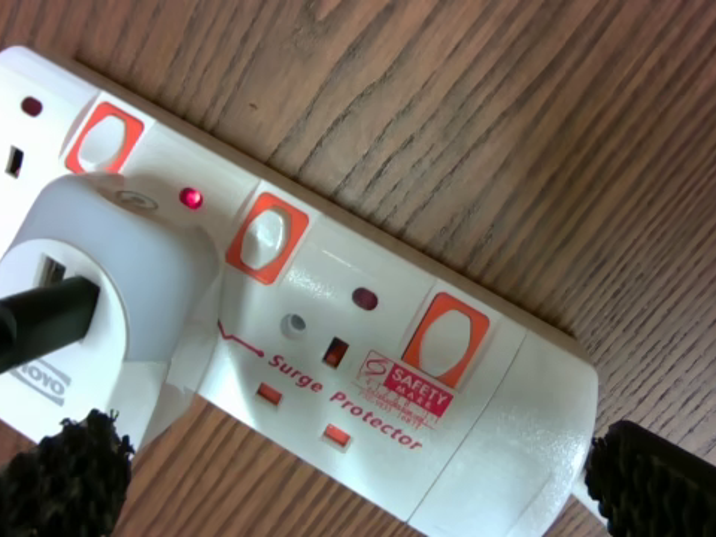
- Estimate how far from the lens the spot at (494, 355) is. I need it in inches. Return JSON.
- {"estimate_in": 4.8}
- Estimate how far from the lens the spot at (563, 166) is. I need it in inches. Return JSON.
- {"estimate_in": 5.1}
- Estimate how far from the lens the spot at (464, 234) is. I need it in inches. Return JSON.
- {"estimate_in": 5.5}
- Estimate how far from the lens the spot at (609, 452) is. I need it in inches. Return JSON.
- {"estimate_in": 3.7}
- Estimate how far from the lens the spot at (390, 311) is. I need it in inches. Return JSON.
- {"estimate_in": 4.9}
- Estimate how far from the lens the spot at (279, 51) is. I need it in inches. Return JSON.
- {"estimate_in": 5.6}
